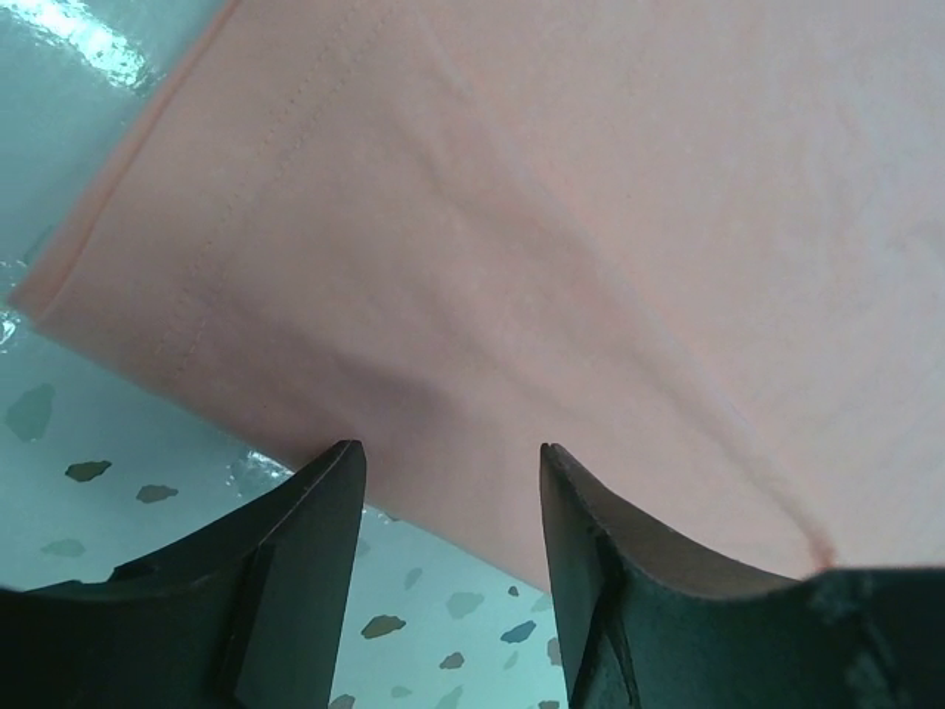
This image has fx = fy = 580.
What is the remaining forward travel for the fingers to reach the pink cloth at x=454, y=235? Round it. 6 cm.
